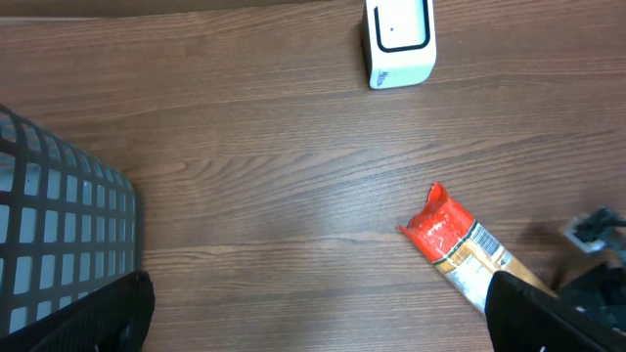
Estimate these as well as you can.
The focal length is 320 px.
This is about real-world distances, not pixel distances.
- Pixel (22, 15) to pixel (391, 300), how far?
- It's about 73.1 centimeters.
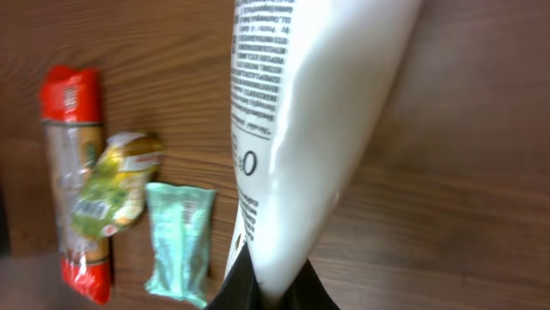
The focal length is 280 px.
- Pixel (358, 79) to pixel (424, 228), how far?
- It's about 20.3 centimeters.
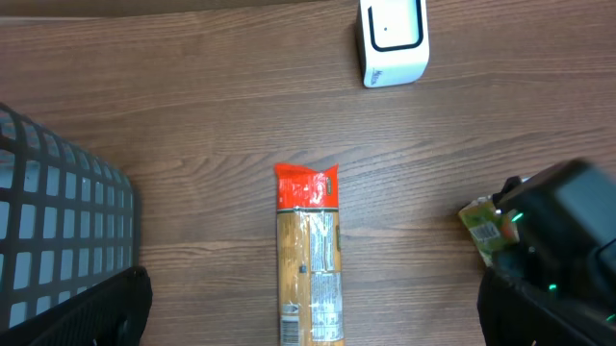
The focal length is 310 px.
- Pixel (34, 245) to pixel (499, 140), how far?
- It's about 56.1 centimeters.
